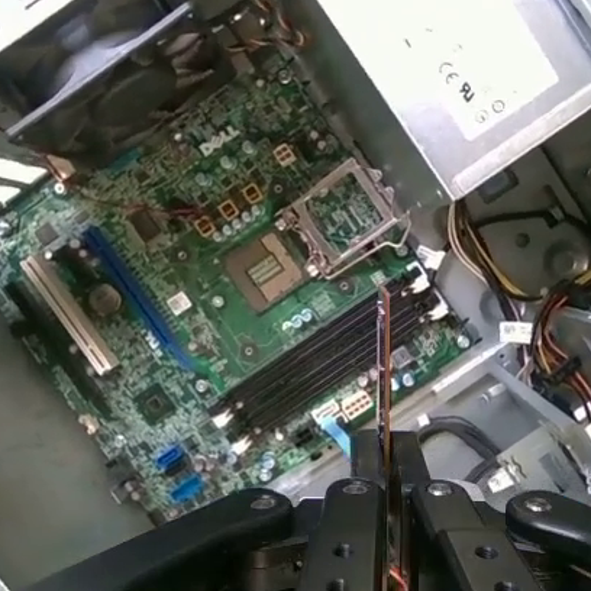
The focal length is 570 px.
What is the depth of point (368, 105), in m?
0.257
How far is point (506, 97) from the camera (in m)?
0.221
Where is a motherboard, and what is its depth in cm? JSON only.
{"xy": [190, 287], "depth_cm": 36.7}
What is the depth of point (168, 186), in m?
0.362
